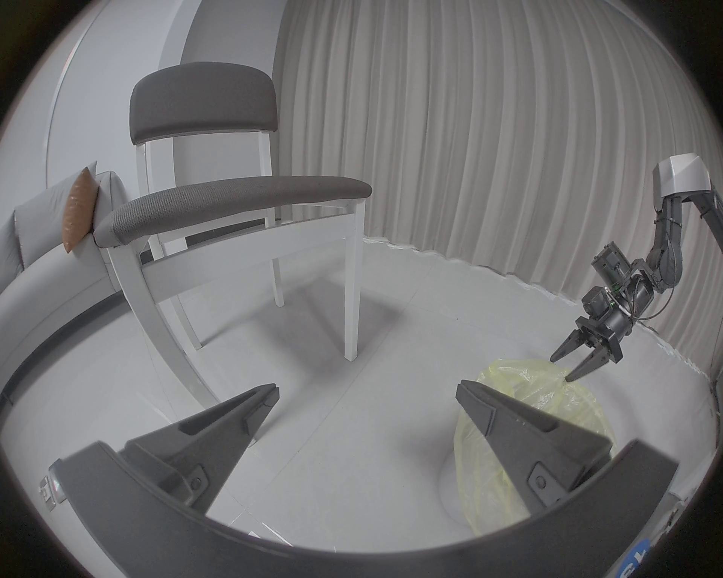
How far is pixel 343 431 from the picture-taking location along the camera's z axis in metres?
0.358

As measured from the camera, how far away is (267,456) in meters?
0.289

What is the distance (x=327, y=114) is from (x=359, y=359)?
1736 millimetres

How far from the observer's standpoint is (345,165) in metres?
1.337

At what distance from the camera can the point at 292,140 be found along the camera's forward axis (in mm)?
1433

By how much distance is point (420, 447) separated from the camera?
1.079 ft

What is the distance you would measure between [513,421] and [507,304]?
3.319 feet

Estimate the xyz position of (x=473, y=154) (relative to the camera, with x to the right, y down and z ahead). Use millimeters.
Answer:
(673, -810, 909)

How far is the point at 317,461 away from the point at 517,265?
1436 millimetres

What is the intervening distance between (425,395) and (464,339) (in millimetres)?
278

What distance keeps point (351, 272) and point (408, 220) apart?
1095 millimetres

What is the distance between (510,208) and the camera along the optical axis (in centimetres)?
92.9

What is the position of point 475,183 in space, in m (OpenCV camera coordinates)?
(0.705, -0.661, 1.002)

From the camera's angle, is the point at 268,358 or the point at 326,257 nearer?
the point at 268,358

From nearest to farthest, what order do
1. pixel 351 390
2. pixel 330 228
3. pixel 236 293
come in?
pixel 330 228, pixel 351 390, pixel 236 293

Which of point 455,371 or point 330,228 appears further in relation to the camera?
point 455,371

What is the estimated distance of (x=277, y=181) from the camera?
0.187 m

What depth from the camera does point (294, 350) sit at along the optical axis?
0.541 metres

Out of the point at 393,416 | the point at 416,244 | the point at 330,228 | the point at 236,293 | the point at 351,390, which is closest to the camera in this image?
the point at 330,228

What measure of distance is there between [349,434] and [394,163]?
4.829ft

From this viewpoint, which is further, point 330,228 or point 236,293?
point 236,293

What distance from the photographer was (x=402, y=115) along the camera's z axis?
1.008 metres

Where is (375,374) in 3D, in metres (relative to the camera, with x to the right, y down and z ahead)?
(0.040, 0.227, 0.492)
